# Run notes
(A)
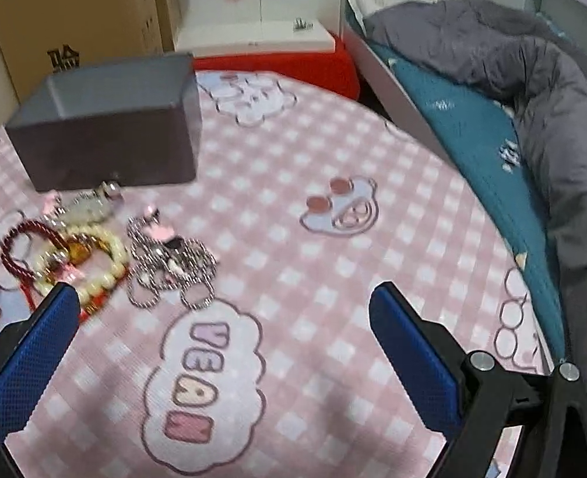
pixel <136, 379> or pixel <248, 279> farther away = pixel <248, 279>
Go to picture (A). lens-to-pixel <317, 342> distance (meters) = 0.189
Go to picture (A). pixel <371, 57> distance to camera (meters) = 1.210
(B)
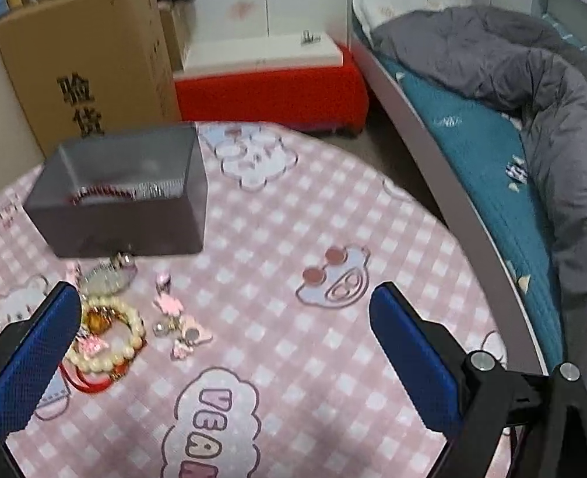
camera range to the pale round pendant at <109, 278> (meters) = 0.267
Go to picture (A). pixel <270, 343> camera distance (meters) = 0.188
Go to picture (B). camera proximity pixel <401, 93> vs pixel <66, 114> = pixel <66, 114>
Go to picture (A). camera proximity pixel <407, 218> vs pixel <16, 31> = pixel <407, 218>
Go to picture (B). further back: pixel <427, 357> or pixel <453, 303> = pixel <453, 303>
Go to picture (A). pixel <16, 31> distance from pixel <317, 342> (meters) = 1.086
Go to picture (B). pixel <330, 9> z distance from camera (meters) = 1.387
